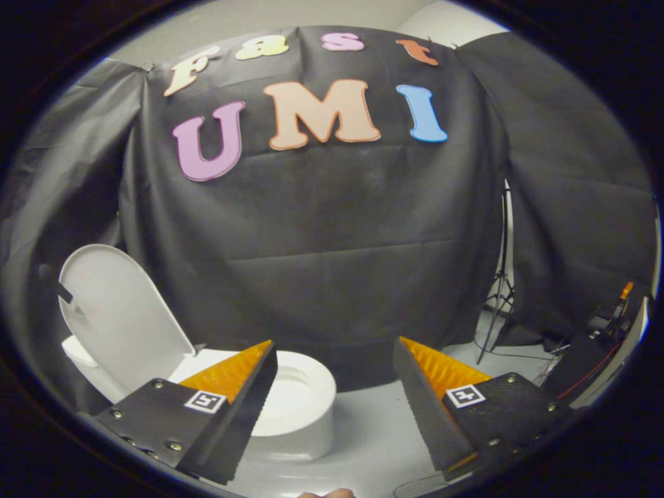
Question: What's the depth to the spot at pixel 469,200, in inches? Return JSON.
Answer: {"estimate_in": 27.5}

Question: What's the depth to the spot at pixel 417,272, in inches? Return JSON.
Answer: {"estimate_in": 29.2}

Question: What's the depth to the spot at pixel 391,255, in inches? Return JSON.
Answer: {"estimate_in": 28.8}

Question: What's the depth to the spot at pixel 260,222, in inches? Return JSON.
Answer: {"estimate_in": 27.6}

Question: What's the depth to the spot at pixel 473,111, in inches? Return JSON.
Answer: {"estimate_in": 24.7}

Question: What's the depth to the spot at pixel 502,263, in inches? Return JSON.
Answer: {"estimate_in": 33.3}

